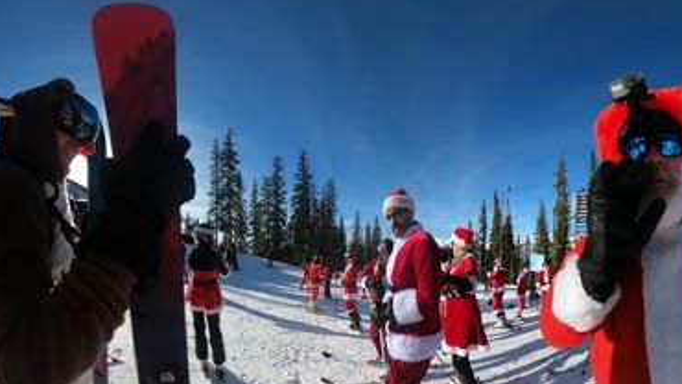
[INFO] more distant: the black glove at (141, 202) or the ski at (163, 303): the ski
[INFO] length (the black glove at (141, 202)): 0.34 m
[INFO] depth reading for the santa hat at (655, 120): 1.42 m
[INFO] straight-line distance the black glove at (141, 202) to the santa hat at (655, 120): 1.38 m
